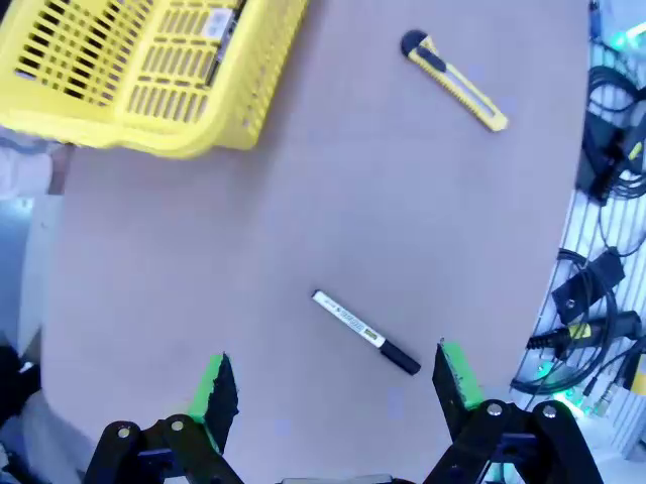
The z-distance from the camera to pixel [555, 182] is 345mm.
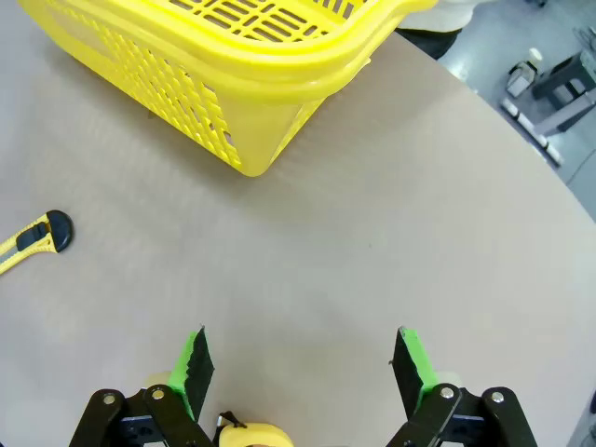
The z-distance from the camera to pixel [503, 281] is 278mm.
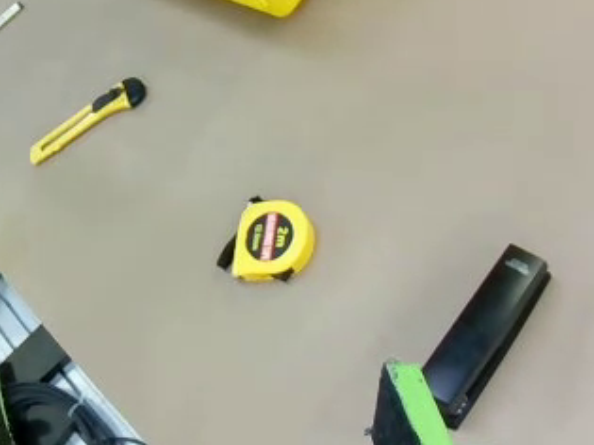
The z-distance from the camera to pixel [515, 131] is 489mm.
